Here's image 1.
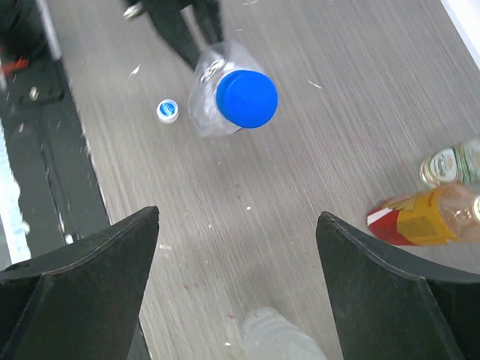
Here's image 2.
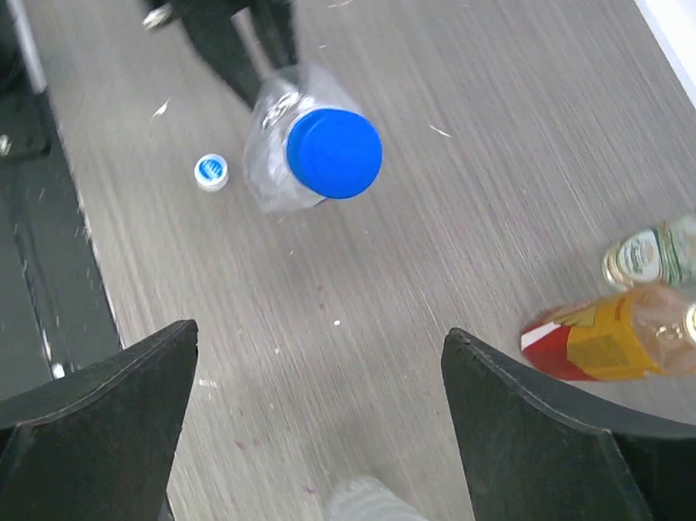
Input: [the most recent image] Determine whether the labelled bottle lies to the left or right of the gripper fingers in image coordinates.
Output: right
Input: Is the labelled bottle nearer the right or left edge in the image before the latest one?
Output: right
